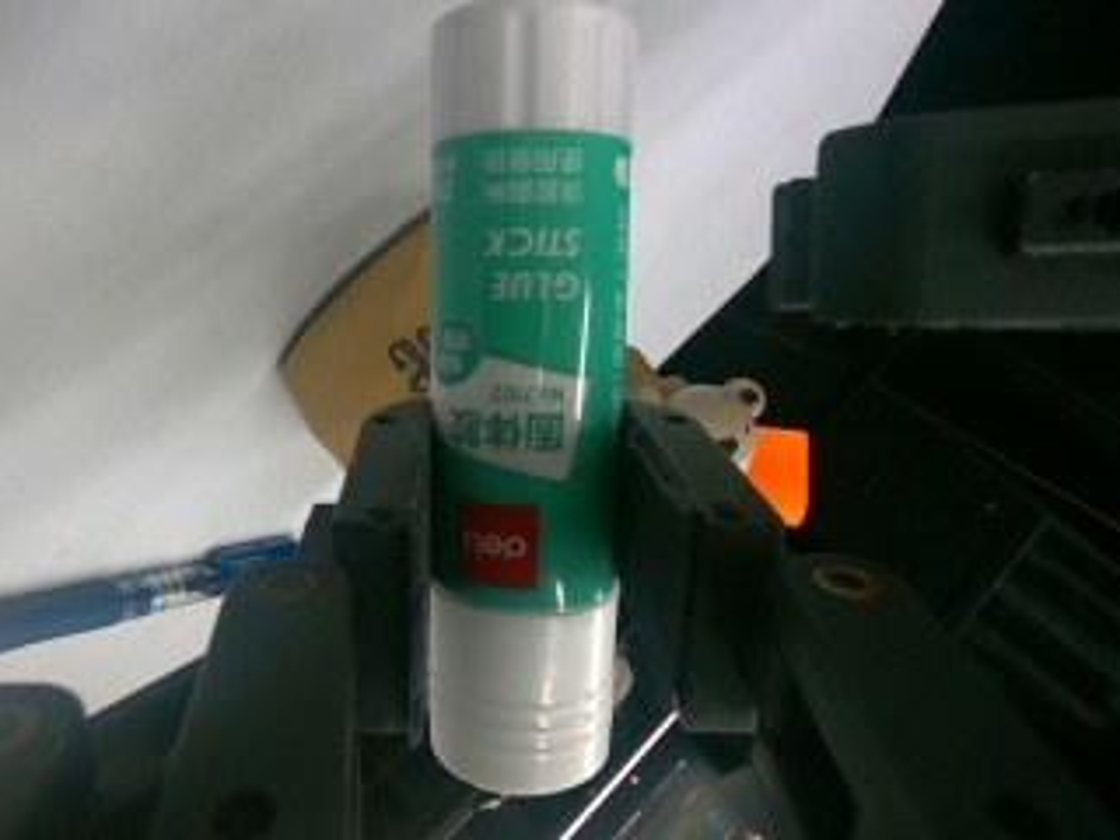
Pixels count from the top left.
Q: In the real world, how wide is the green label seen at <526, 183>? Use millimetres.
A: 20
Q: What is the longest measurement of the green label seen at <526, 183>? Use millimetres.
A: 49
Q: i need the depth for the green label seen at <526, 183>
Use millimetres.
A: 74
